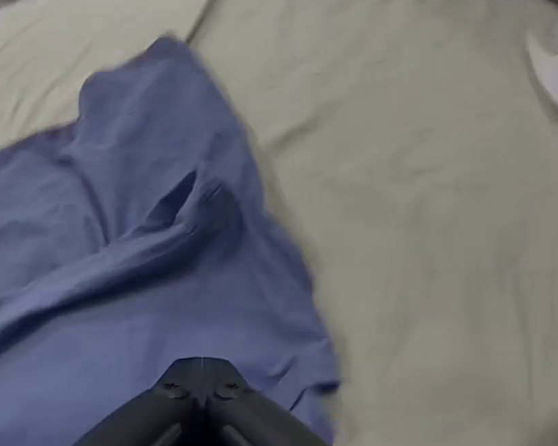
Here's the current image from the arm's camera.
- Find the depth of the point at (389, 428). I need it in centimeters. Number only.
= 19.4
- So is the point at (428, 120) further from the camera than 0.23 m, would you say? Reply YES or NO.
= YES
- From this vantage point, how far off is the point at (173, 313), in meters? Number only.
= 0.224
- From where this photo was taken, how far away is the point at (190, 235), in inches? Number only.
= 9.5
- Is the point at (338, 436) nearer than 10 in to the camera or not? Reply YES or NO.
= YES
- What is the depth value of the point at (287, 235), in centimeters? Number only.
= 26.7
